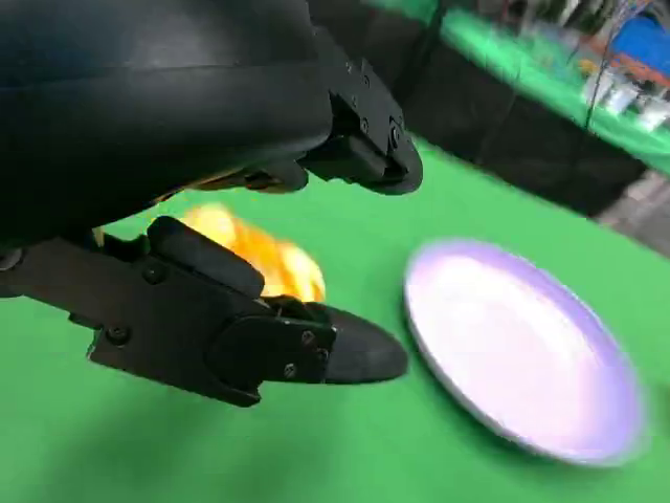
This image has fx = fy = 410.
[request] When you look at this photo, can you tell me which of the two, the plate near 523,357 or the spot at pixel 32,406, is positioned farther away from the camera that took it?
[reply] the plate near 523,357
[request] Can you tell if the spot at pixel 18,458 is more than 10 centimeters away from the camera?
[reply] yes
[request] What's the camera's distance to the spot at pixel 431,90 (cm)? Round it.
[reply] approximately 101 centimeters
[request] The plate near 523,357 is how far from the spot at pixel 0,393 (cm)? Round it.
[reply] approximately 32 centimeters
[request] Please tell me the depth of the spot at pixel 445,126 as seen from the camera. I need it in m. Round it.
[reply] approximately 1.03 meters
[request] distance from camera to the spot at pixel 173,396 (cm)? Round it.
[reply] approximately 21 centimeters
